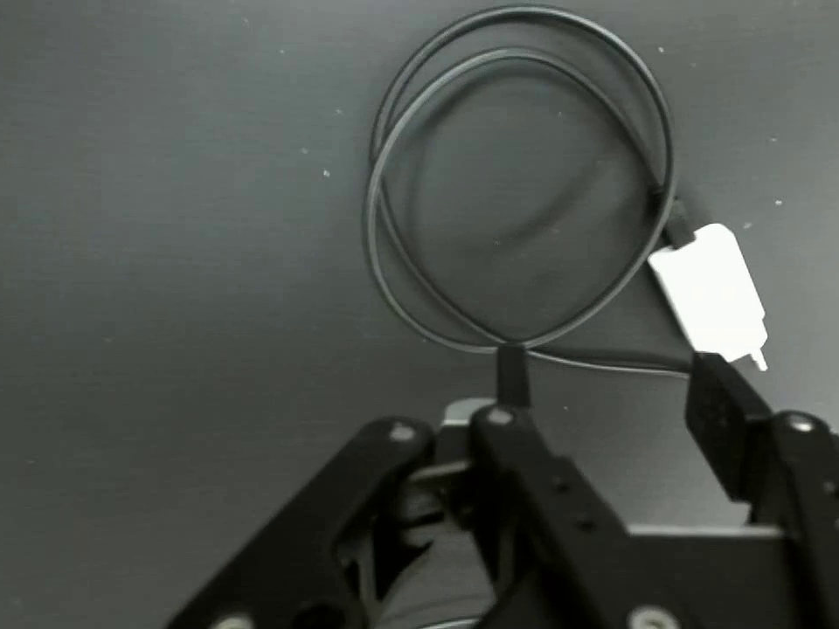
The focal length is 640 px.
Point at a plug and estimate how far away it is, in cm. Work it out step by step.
Position in the image: (711, 293)
Edge pixels: (680, 325), (755, 288)
Span in pixels = sqrt((755 - 680)^2 + (325 - 288)^2) = 84 px
Real span ≈ 4.1 cm
Distance from the camera = focal length * real span / span in pixels = 640 * 4.1 / 84 = 31.2 cm
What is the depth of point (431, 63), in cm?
27.6
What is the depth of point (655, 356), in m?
0.35
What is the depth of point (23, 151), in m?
0.28
